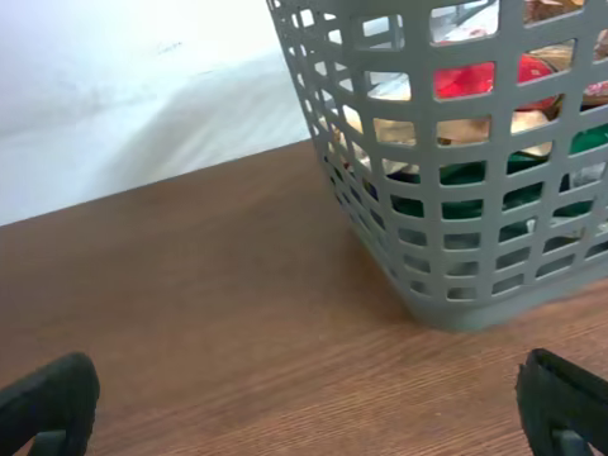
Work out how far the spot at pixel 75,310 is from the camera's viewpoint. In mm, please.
about 407mm
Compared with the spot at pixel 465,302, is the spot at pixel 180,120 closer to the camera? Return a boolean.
false
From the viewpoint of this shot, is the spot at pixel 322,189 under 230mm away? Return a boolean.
false
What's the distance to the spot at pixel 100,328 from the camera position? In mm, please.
about 378mm
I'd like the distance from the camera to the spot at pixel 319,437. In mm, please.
about 251mm
